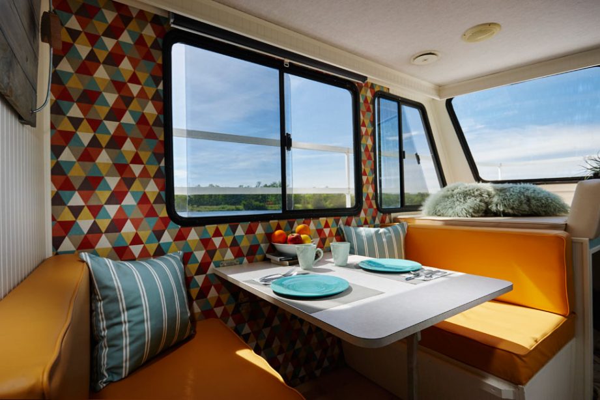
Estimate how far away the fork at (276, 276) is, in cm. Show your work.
Endpoints: (259, 281), (297, 270)
Physical size ~ 19.5 cm
Size in the image = sqrt((297 - 259)**2 + (281 - 270)**2) = 40 px
Focal length ~ 320 px
Depth = focal length * physical size / size in the image = 320 * 19.5 / 40 = 156.0 cm
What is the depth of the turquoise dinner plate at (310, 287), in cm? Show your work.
Endpoints: (270, 285), (349, 285)
Physical size ~ 33.4 cm
Size in the image = 349 - 270 = 79 px
Depth = focal length * physical size / size in the image = 320 * 33.4 / 79 = 135.3 cm
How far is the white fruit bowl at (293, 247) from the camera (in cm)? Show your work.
Endpoints: (272, 244), (317, 241)
Physical size ~ 28.5 cm
Size in the image = sqrt((317 - 272)**2 + (244 - 241)**2) = 45 px
Depth = focal length * physical size / size in the image = 320 * 28.5 / 45 = 202.7 cm
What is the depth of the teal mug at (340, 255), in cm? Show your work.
Endpoints: (340, 241), (340, 266)
Physical size ~ 13.9 cm
Size in the image = 266 - 241 = 25 px
Depth = focal length * physical size / size in the image = 320 * 13.9 / 25 = 177.9 cm
